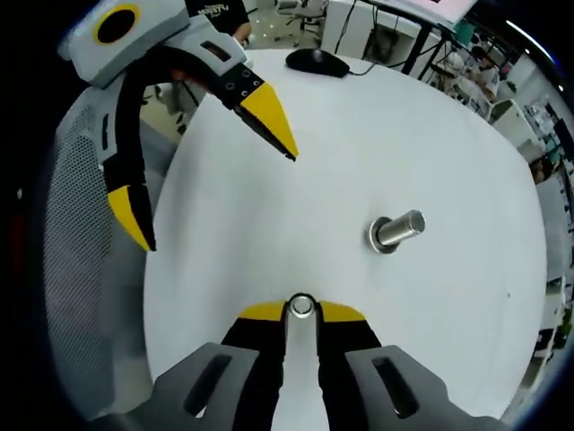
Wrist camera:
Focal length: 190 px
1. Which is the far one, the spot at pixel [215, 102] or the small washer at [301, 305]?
The spot at pixel [215, 102]
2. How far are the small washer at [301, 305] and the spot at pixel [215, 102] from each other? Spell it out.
Twenty-eight centimetres
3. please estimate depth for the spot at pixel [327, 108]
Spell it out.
Twenty-three centimetres
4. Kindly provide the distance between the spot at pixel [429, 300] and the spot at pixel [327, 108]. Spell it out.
Twenty-eight centimetres
